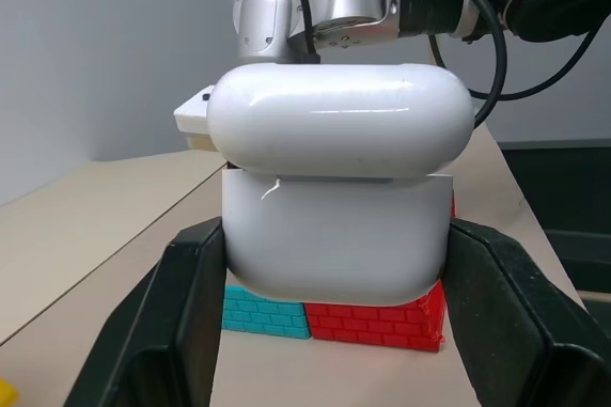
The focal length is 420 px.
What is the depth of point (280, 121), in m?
0.076
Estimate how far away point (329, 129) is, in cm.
7.6
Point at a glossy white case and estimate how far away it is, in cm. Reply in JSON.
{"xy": [313, 240], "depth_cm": 8.9}
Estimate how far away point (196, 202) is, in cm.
50.8
